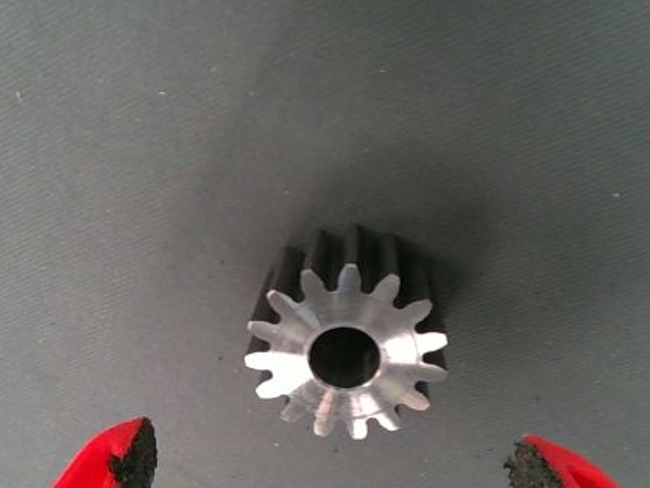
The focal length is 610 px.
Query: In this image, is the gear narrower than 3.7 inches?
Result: yep
